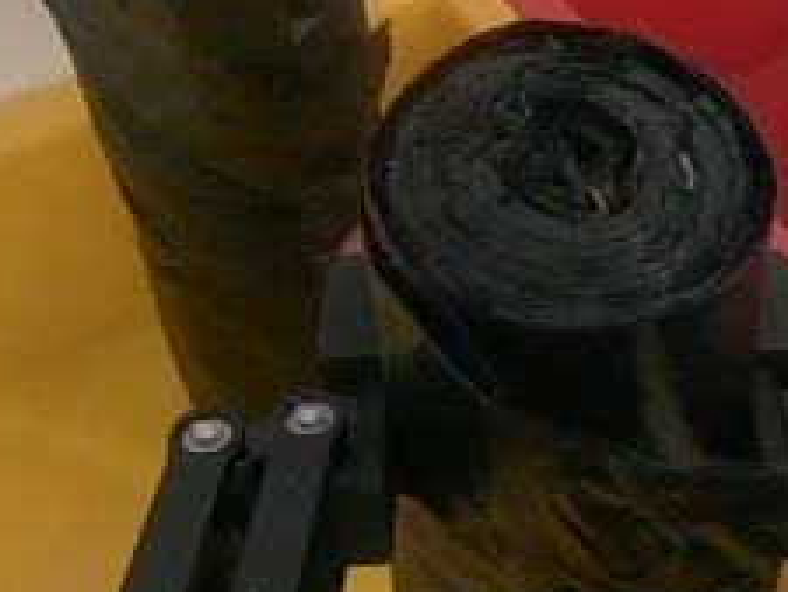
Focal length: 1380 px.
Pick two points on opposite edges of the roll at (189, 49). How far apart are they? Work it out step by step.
True span ≈ 4.4 cm
Endpoints: (80, 71), (365, 15)
Span in the image = √((365 - 80)² + (71 - 15)²) = 290 px
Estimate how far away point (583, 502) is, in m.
0.139
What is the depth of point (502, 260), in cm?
14.0
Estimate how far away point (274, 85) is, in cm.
20.7
